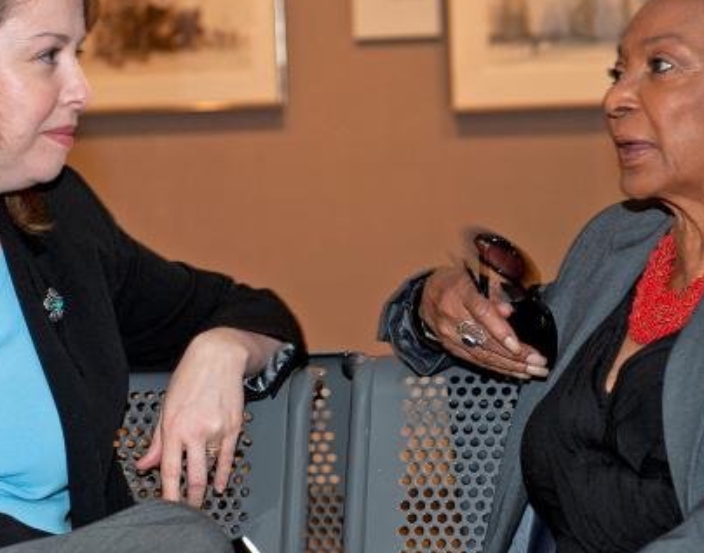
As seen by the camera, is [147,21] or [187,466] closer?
[187,466]

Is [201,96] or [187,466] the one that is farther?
[201,96]

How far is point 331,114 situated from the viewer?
22.9 ft

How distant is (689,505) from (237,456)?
2.62ft

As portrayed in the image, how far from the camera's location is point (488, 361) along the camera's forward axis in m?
2.54

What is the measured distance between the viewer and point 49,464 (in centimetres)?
244

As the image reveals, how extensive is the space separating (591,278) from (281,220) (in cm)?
440

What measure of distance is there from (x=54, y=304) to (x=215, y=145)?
4.47 m

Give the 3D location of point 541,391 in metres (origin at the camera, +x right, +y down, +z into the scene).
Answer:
(0.31, 0.19, 2.54)

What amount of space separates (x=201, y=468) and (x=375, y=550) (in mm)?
326

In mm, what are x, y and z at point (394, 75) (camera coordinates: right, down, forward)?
(190, -892, 6945)

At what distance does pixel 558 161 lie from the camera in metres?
6.95

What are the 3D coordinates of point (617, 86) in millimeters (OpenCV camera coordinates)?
(445, -318, 2617)

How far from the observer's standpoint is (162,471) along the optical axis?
2.48m

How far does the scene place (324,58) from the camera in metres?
6.96

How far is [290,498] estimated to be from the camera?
2.54 meters

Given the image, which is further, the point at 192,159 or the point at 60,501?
the point at 192,159

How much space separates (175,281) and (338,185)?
420 cm

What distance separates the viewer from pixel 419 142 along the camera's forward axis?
695 centimetres

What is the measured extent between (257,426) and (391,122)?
174 inches

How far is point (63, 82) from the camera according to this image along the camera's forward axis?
2.55 meters
